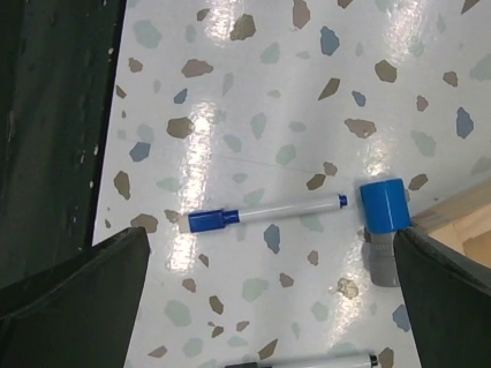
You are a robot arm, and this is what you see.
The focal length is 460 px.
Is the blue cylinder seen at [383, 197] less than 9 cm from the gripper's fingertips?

No

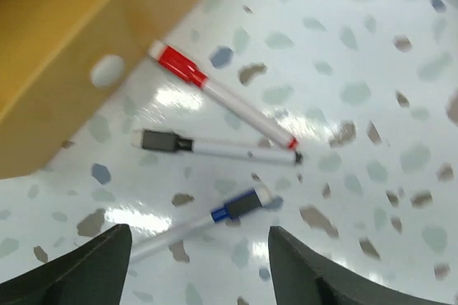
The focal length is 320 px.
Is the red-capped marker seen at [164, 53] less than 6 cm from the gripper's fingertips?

No

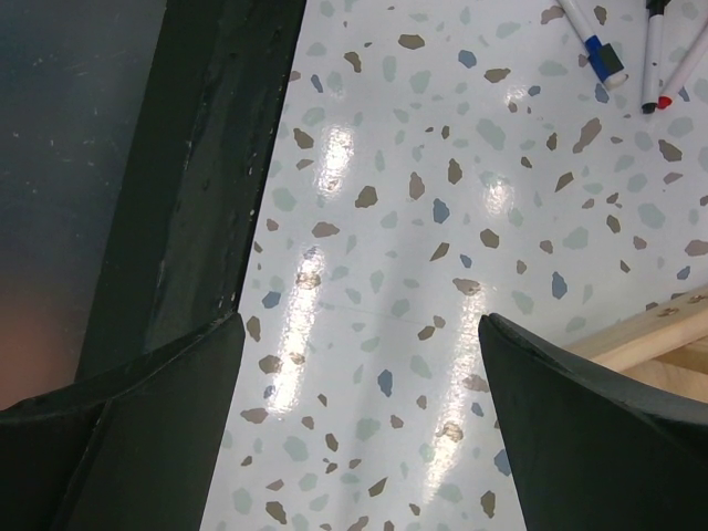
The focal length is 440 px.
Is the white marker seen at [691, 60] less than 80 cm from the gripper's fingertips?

Yes

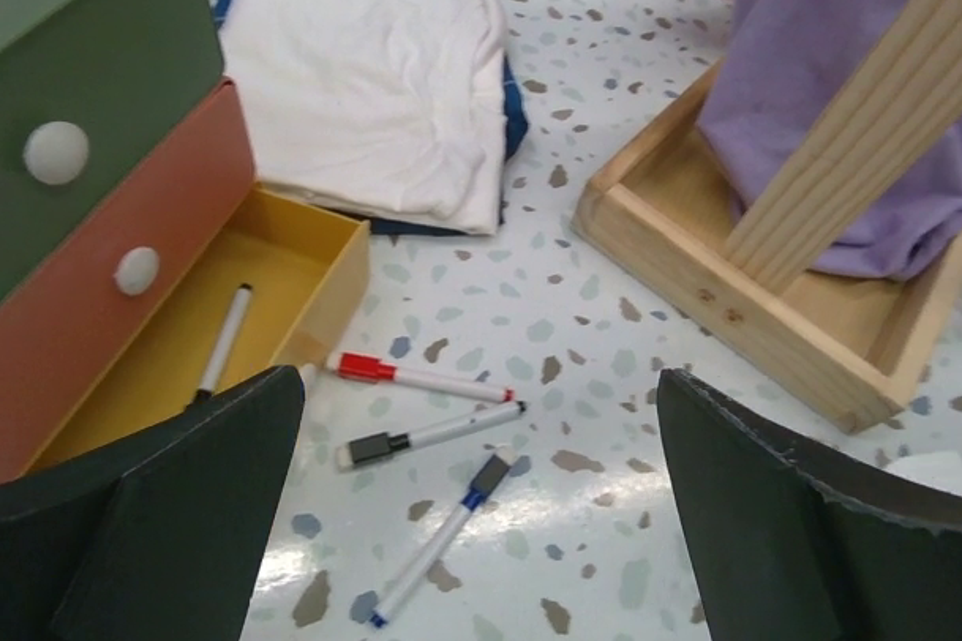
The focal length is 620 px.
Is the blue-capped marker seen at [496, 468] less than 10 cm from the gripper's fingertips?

No

